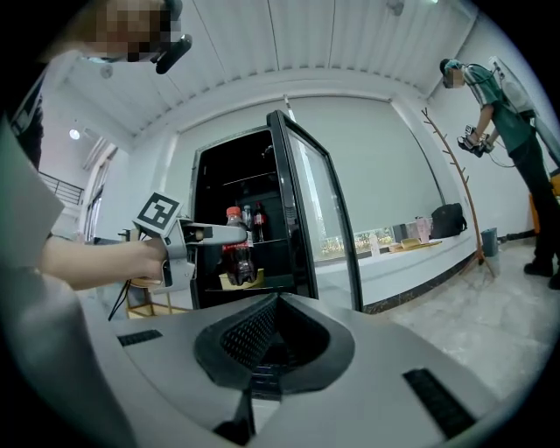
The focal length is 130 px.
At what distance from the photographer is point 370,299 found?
2.421ft

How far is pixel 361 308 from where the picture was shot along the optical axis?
0.469 meters

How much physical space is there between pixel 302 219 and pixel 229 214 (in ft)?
0.531

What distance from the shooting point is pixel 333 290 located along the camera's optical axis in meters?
0.398

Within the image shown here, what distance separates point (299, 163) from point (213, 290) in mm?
523

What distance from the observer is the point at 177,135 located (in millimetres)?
1525

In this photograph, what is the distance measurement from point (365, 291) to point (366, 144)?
146.0 centimetres

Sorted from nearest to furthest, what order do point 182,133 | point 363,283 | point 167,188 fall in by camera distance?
point 363,283
point 167,188
point 182,133

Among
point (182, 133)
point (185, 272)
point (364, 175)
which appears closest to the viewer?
point (185, 272)

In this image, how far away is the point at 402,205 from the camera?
1032 millimetres

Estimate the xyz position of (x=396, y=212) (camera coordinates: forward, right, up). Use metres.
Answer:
(1.026, 1.120, 0.135)

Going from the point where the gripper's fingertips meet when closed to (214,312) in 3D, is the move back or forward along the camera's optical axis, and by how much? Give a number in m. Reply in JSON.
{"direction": "back", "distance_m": 0.038}

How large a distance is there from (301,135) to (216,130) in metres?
1.585

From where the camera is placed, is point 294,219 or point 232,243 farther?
point 294,219

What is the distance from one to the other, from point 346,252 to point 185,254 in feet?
1.833

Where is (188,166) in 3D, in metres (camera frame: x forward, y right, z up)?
(1.354, -1.127, 0.733)

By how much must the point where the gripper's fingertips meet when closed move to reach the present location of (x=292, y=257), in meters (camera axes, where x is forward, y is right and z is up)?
(0.183, 0.035, -0.017)

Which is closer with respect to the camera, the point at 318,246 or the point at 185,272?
the point at 185,272

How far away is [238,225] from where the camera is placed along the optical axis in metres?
0.250

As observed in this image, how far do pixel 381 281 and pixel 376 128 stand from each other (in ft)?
5.772

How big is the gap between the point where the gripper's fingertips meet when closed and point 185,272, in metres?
0.166

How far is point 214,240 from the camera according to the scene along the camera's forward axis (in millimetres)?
204

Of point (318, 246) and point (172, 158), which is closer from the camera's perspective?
point (318, 246)

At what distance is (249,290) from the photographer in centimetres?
37.3

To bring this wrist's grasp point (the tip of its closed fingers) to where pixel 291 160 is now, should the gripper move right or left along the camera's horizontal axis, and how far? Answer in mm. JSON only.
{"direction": "right", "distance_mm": 38}

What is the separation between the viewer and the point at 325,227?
45.1cm

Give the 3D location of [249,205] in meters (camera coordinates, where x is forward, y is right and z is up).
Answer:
(0.707, -0.167, 0.115)
